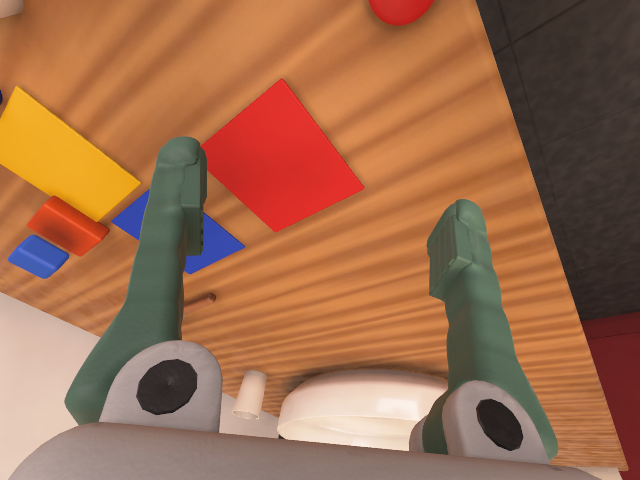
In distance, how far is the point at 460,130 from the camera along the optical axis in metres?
0.283

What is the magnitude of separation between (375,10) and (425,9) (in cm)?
3.5

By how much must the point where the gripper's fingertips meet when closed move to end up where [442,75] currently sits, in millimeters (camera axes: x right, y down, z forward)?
(98, -117, 118)

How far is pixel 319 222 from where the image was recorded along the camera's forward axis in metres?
0.392

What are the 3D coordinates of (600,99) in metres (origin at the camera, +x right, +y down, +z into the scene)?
(0.960, -0.481, 1.048)

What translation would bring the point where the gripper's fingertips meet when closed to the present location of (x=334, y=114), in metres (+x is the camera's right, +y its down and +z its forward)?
(0.010, -0.100, 0.154)

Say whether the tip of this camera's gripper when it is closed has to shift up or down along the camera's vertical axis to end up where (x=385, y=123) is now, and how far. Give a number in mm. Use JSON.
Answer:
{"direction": "up", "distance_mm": 91}

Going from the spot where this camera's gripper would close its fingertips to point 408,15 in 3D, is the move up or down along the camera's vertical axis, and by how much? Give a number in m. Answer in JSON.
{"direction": "up", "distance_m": 0.141}

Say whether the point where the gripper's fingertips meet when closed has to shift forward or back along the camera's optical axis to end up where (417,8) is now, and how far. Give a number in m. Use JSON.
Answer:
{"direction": "forward", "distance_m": 0.079}

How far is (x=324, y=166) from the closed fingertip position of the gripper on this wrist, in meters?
0.201

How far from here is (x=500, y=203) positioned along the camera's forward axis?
1.098ft

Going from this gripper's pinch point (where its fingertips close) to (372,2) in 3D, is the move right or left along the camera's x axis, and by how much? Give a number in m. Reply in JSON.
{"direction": "right", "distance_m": 0.034}

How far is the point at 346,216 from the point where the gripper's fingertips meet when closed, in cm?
24.6

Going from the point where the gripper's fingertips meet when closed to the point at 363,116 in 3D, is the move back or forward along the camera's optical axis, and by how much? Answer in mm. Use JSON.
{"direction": "forward", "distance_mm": 151}

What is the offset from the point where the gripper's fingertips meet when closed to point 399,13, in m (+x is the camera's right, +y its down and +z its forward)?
(0.053, -0.142, 0.083)

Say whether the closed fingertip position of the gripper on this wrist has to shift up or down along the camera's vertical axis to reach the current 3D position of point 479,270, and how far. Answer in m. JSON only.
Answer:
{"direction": "down", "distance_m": 0.029}

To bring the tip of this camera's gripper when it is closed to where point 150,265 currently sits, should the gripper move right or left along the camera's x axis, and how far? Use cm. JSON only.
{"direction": "left", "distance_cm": 4.4}

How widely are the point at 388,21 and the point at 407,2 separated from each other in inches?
0.64

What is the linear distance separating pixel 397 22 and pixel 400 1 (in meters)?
0.013

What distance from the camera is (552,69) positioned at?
1.004 meters
